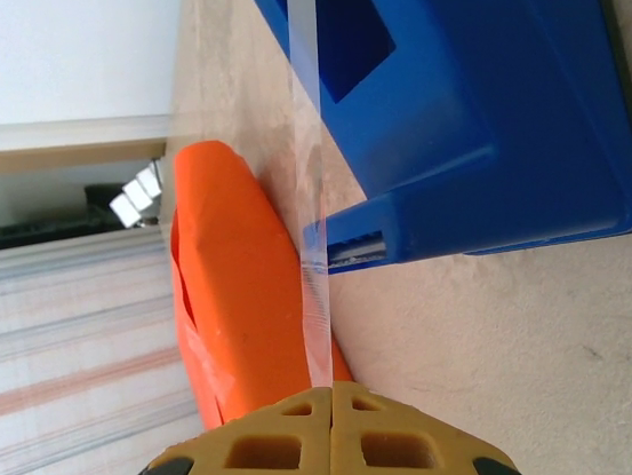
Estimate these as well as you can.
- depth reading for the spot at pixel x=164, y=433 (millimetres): 842
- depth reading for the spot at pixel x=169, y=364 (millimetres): 886
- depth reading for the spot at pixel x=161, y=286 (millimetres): 932
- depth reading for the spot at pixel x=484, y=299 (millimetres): 157
